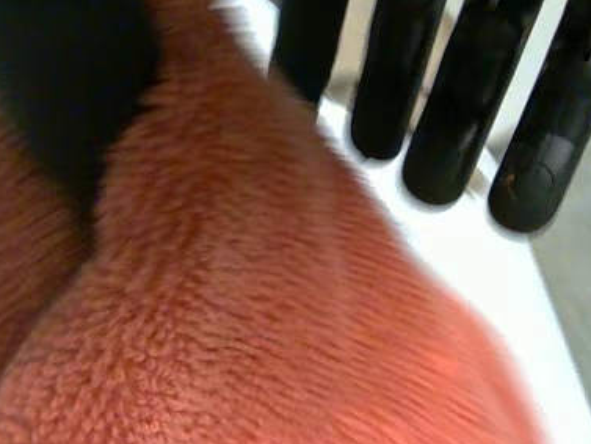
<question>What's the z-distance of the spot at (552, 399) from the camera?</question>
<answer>0.548 m.</answer>
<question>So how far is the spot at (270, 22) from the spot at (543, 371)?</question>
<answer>0.396 m.</answer>
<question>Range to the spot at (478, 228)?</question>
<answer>0.624 m.</answer>
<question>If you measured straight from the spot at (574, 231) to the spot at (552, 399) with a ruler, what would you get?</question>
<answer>0.274 m.</answer>
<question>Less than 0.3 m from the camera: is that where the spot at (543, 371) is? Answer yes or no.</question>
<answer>No.</answer>
